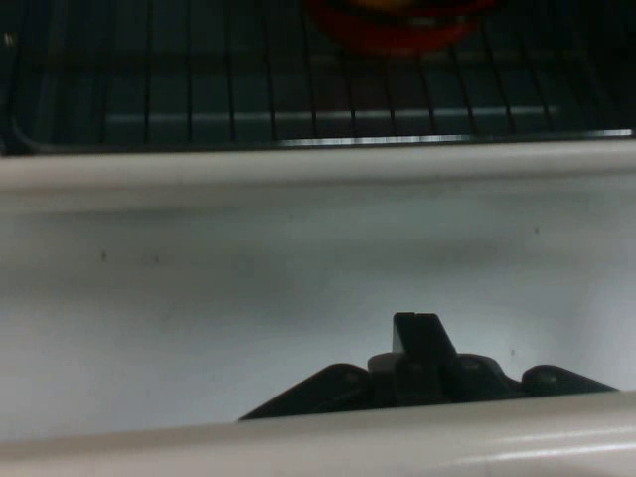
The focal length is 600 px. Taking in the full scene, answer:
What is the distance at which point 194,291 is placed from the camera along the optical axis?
338mm

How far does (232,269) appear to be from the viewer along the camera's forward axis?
34.6cm
